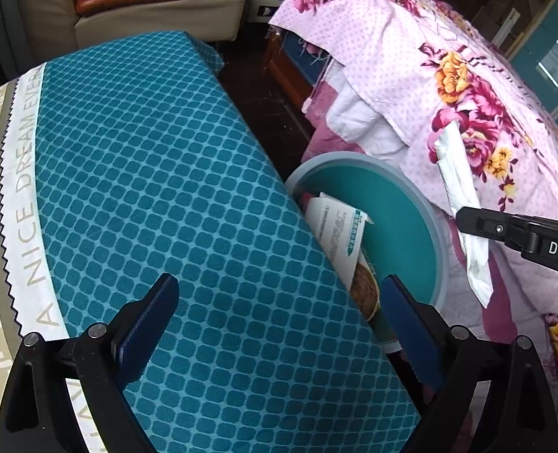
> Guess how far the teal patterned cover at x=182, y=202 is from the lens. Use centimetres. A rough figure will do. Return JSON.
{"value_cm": 17}
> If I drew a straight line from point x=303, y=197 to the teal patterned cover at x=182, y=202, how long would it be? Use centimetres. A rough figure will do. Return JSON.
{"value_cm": 17}
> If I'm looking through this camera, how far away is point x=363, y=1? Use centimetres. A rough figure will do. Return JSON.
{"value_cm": 35}
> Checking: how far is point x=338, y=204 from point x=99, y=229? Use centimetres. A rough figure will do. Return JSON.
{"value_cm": 25}
